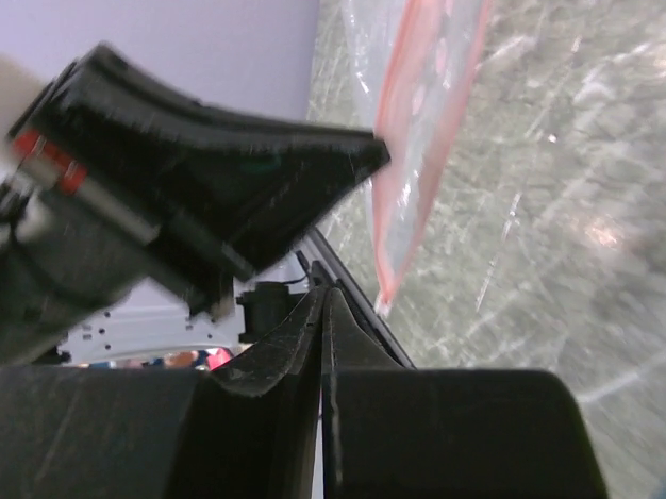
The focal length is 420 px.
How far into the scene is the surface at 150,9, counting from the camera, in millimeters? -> 609
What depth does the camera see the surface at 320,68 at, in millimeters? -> 655
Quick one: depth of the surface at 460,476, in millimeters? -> 29
